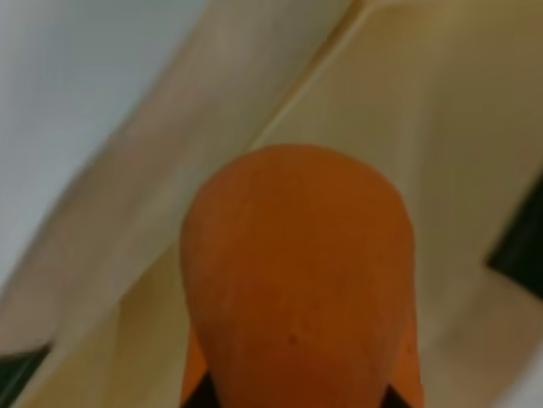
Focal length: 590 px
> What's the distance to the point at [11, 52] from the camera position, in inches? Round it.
14 in
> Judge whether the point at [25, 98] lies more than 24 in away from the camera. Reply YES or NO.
NO
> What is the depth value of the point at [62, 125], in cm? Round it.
37 cm
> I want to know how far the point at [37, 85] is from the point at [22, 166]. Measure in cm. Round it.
5 cm
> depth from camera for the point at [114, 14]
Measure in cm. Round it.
36 cm
